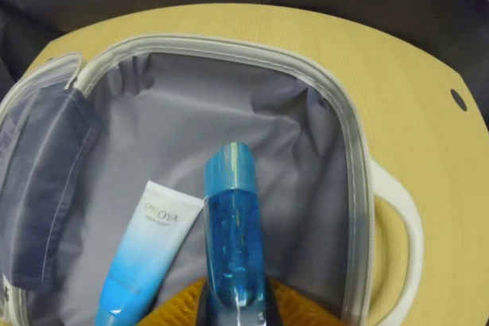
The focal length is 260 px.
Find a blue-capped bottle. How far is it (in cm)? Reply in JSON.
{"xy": [237, 282], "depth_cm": 13.3}
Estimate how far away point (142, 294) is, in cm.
16.1
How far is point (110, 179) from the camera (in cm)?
22.2
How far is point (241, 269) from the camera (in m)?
0.136
